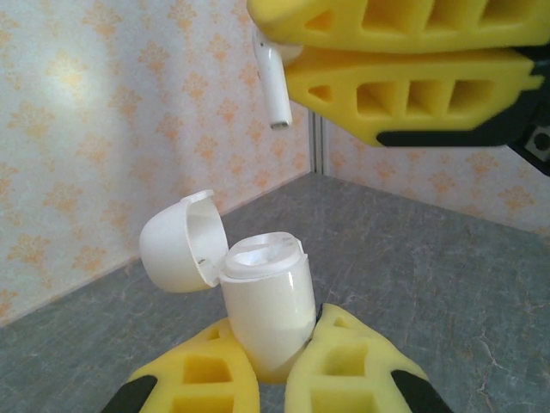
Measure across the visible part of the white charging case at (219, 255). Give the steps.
Actual size ~ 4.2 cm
Edge pixels: (167, 207), (308, 337)
Size in the image = sqrt((308 - 167)**2 + (337 - 207)**2) = 192 px
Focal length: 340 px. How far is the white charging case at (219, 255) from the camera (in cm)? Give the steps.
Distance = focal length * actual size / size in the image = 340 * 4.2 / 192 = 7.4 cm
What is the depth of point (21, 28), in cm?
45.6
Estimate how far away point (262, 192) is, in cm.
86.5
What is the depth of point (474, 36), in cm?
7.4
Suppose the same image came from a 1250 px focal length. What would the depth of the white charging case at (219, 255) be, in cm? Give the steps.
Distance = focal length * actual size / size in the image = 1250 * 4.2 / 192 = 27.3 cm
